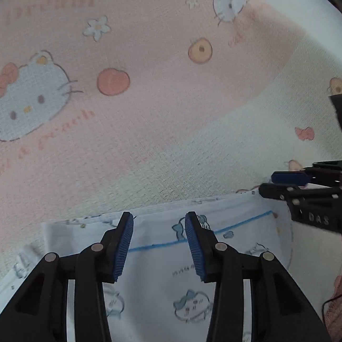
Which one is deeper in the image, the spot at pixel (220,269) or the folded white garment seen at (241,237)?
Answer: The farther one is the folded white garment seen at (241,237).
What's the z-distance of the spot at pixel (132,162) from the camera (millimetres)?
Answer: Estimated at 183mm.
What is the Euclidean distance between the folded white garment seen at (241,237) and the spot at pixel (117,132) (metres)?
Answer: 0.199m
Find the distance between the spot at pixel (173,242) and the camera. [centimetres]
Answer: About 14.6cm from the camera.
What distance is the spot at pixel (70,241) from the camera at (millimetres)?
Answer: Approximately 129mm.
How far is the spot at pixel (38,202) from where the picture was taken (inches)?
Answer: That's 5.5in.
